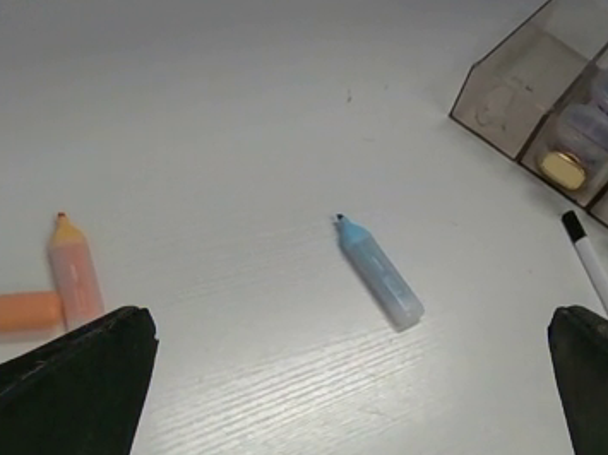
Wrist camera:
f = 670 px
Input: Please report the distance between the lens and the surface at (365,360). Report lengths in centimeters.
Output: approximately 46 centimeters
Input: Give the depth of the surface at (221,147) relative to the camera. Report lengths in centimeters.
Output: approximately 55 centimeters
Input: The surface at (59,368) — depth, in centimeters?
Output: approximately 11 centimeters
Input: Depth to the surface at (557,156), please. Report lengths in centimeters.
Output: approximately 57 centimeters
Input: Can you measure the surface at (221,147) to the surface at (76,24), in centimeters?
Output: approximately 18 centimeters
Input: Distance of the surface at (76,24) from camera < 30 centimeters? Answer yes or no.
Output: no
